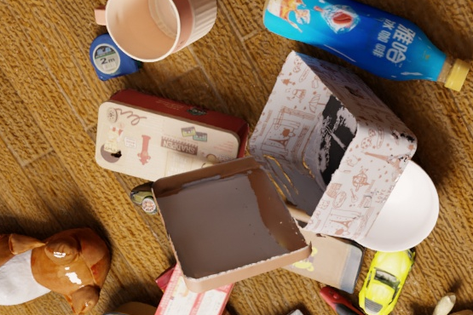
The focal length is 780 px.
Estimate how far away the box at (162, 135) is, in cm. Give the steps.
Endpoints: (98, 117), (244, 155)
Actual size ≈ 18.1 cm
Size in pixels = √((244 − 98)² + (155 − 117)²) = 151 px
Depth = focal length × actual size ÷ size in pixels = 780 × 18.1 ÷ 151 = 93.5 cm
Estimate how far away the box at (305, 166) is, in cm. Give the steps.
Endpoints: (153, 192), (416, 137)
Actual size ≈ 28.0 cm
Size in pixels = √((416 − 153)² + (192 − 137)²) = 269 px
Depth = focal length × actual size ÷ size in pixels = 780 × 28.0 ÷ 269 = 81.2 cm
